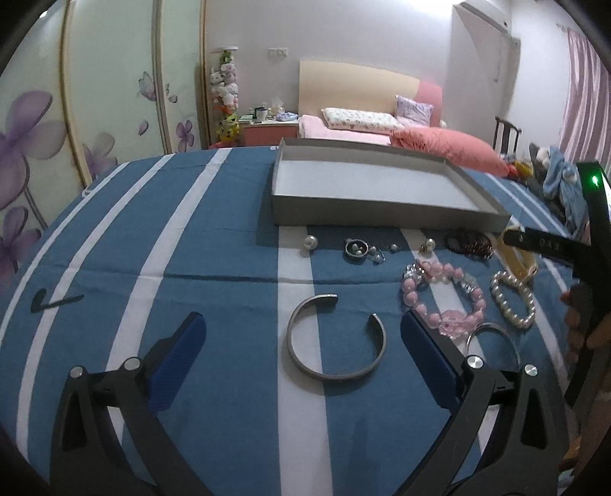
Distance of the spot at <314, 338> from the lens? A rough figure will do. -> Approximately 15 cm
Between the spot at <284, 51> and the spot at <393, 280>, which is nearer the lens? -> The spot at <393, 280>
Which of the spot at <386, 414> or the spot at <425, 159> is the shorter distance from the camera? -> The spot at <386, 414>
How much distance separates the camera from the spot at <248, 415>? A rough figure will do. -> Approximately 11 cm
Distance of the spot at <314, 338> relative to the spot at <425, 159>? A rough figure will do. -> Approximately 40 cm
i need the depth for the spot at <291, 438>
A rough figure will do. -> Approximately 10 cm
